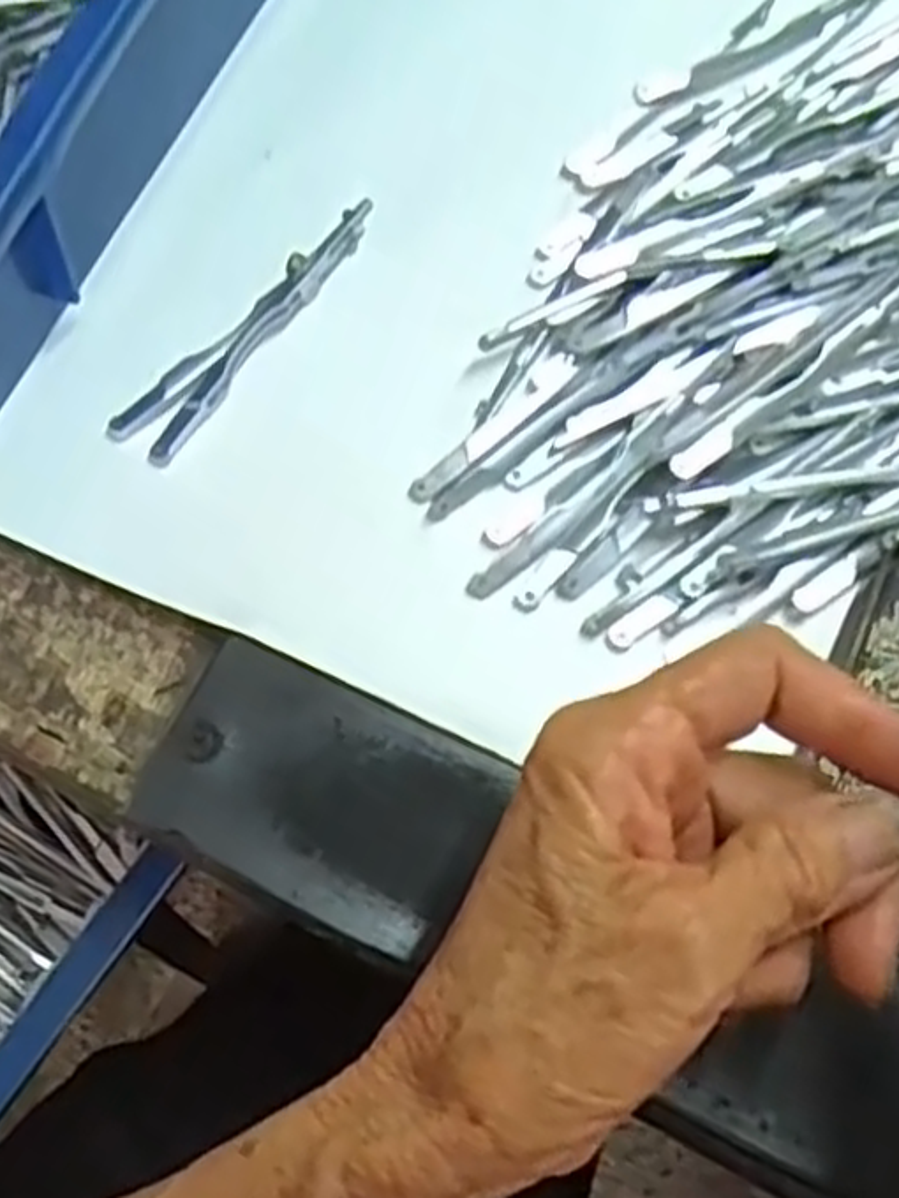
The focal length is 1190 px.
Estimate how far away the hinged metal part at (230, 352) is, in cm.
35.0
